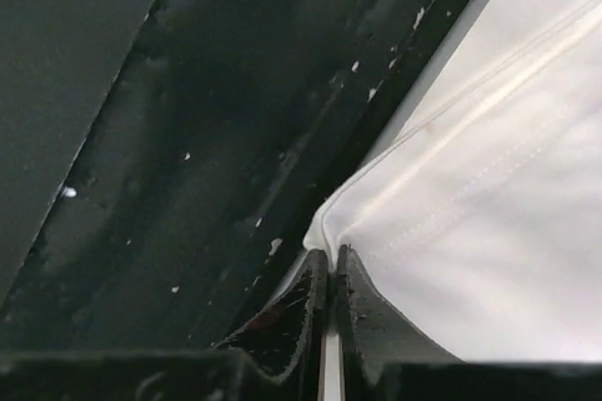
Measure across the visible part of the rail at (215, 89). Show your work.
Real size ≈ 6.6 cm
Endpoints: (137, 36), (345, 178)
Size in pixels = sqrt((345 - 137)^2 + (178 - 36)^2) = 252 px
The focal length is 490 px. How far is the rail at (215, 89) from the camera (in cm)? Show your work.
Distance = focal length * real size / size in pixels = 490 * 6.6 / 252 = 12.8 cm
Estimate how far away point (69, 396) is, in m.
0.032
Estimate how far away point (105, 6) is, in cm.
12.0
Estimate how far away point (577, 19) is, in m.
0.140
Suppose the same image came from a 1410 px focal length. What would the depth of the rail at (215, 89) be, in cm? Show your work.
Distance = focal length * real size / size in pixels = 1410 * 6.6 / 252 = 36.9 cm
